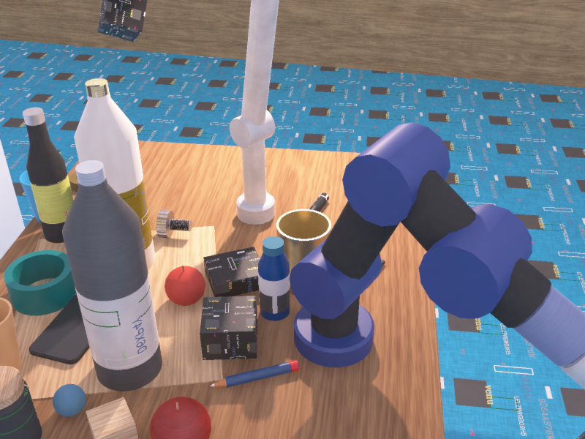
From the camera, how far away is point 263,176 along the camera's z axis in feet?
3.808

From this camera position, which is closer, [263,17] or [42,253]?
[263,17]

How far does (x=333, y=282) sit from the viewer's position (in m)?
0.830

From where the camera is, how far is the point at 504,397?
181.1 cm

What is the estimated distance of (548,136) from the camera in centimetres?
306.3

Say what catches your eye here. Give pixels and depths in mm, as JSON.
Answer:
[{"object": "box", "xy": [229, 328], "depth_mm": 900}, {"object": "marker", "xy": [257, 374], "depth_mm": 887}]

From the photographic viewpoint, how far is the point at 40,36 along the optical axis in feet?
13.448

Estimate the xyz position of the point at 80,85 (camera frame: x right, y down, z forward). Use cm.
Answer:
(-112.2, -70.8, 357.0)

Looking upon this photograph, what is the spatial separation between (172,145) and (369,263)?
0.738 meters

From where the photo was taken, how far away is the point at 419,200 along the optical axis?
0.704 m

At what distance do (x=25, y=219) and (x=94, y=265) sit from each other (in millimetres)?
1936

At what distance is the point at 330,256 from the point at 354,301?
3.49 inches

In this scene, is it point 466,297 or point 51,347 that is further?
point 51,347

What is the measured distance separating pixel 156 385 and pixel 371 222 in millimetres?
370

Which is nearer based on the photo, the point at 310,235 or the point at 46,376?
the point at 46,376

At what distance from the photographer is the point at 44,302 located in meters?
0.989

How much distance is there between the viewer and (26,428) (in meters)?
0.780

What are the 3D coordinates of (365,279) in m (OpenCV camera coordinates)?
(0.094, 0.078, 0.867)
